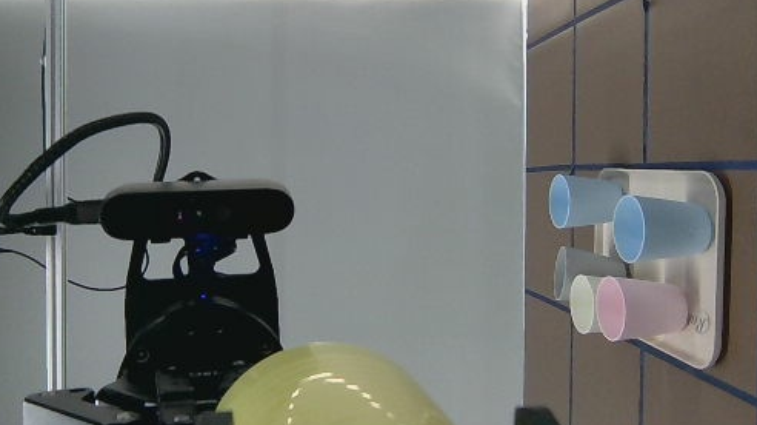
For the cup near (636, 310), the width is 0.066 m.
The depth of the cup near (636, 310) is 0.819 m.
